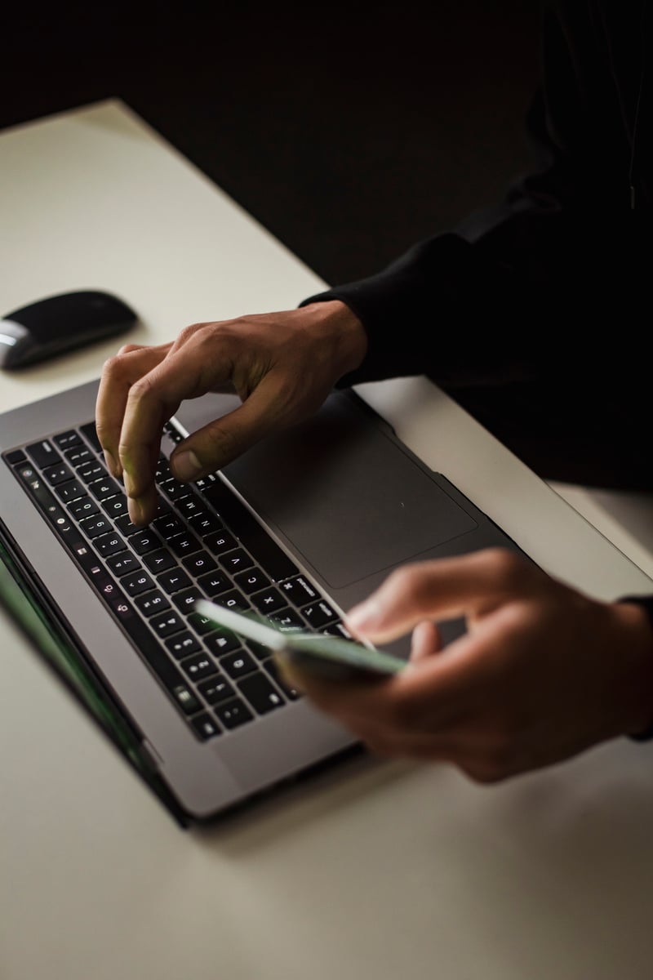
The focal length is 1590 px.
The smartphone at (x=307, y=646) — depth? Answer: About 75.6 centimeters.
